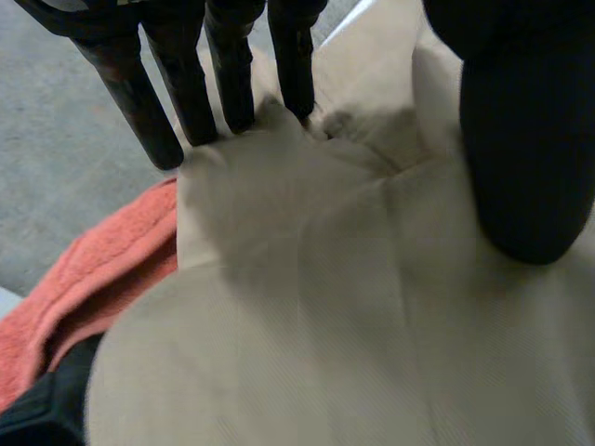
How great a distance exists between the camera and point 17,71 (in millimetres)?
427

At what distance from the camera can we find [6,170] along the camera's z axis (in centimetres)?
44.8

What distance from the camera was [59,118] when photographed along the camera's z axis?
0.456 metres

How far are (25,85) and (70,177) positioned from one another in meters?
0.116

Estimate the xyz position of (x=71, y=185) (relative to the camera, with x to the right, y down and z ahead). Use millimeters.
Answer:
(-302, -54, 481)

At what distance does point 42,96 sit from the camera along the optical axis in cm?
44.3

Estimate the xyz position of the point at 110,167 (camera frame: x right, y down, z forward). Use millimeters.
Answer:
(-257, -80, 495)

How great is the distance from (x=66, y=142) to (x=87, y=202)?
0.266 ft

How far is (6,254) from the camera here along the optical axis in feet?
1.546

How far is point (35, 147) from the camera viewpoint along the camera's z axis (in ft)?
1.490

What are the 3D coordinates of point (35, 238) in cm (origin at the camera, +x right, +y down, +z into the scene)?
(-34.9, 1.6, 48.0)

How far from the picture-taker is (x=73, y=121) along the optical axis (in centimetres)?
46.4

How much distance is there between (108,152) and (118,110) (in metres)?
0.059

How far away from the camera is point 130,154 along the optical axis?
50.2 cm

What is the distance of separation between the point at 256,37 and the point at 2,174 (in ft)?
1.245

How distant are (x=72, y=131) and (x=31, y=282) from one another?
21.4 centimetres

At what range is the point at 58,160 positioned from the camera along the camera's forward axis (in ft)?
1.535
